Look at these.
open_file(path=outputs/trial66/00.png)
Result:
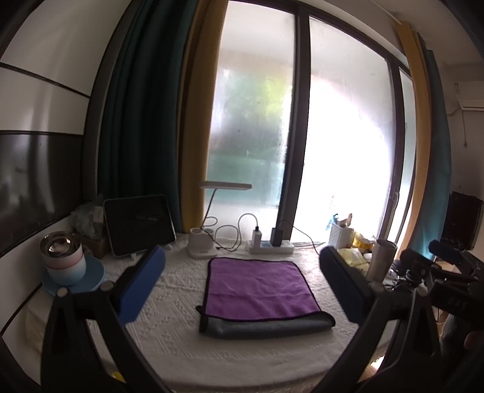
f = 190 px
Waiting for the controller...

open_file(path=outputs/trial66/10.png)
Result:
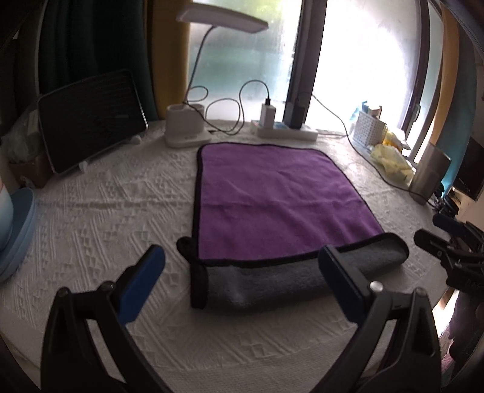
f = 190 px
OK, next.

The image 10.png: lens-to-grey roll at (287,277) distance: 16 cm
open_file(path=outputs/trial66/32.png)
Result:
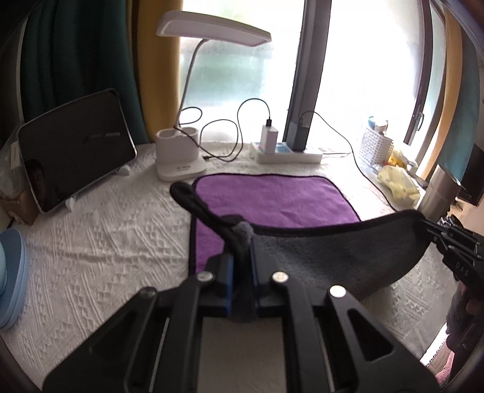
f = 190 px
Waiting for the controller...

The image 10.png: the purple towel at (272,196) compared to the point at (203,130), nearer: the purple towel at (272,196)
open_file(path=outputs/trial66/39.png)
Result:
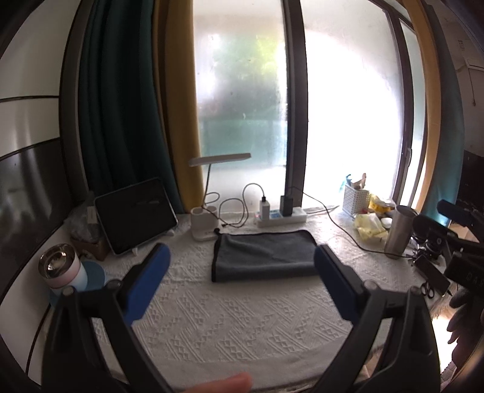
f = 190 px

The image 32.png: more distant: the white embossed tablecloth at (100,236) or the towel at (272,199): the towel
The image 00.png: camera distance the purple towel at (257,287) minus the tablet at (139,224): -8 cm
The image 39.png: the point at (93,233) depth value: 40 cm
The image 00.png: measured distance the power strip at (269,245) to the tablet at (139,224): 49 cm
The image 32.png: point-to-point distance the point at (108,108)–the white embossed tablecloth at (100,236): 26 cm
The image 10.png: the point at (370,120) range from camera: 46 cm
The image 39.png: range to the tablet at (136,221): 50 cm
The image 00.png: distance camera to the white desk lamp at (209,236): 64 cm
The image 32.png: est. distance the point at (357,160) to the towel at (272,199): 40 cm
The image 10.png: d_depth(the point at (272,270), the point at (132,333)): 6 cm
